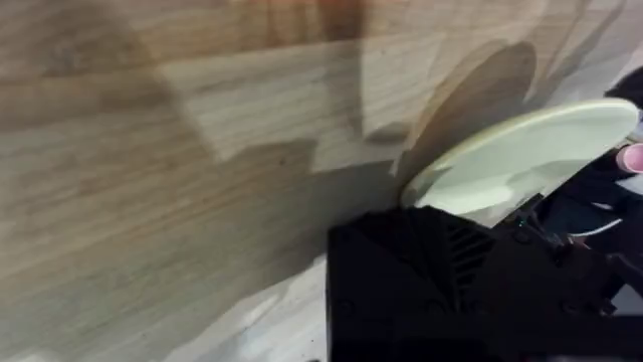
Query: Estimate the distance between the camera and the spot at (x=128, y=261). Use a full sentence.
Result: The depth at the spot at (x=128, y=261) is 3.8 inches.
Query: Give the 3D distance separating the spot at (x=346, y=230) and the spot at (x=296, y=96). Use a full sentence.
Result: Between the spot at (x=346, y=230) and the spot at (x=296, y=96), the distance is 3.0 inches.
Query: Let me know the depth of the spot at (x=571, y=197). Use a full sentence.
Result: The distance from the camera to the spot at (x=571, y=197) is 59.0 inches.
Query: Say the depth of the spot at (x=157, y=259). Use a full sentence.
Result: The depth at the spot at (x=157, y=259) is 4.1 inches.
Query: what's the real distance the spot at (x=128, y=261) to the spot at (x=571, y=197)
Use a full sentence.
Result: The actual distance between the spot at (x=128, y=261) and the spot at (x=571, y=197) is close to 69.8 inches.
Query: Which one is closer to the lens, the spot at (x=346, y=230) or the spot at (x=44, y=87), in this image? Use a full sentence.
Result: Measured from the camera, the closer of the spot at (x=346, y=230) and the spot at (x=44, y=87) is the spot at (x=44, y=87).
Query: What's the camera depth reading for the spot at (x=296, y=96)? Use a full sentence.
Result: The spot at (x=296, y=96) sits 3.9 inches from the camera.
